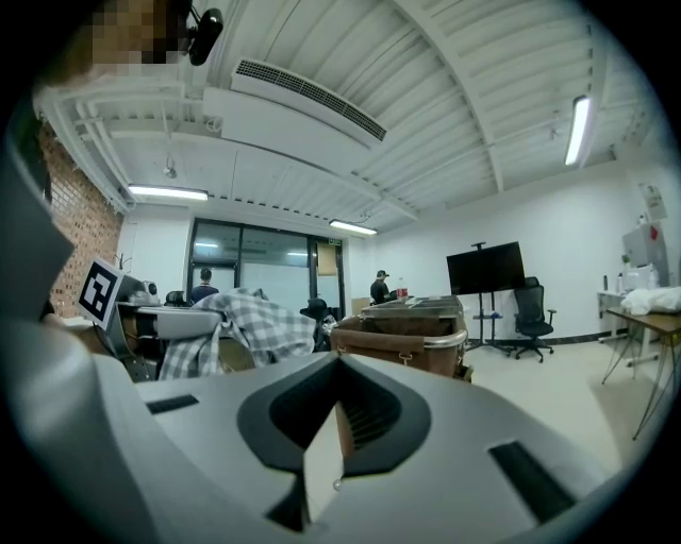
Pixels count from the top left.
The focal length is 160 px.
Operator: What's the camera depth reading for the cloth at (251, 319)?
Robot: 0.17 meters or so.
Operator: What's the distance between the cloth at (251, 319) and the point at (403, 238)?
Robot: Close to 3.91 meters.
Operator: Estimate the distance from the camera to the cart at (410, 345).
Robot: Maybe 0.33 meters.
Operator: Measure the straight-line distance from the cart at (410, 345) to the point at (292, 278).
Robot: Roughly 3.35 meters.
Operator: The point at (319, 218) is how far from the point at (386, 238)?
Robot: Straight line: 1.77 meters.
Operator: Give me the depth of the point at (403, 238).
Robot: About 3.65 meters from the camera.
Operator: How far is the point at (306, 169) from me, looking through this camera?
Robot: It's 1.81 meters away.
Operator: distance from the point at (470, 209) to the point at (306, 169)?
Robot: Around 3.01 meters, point to point.
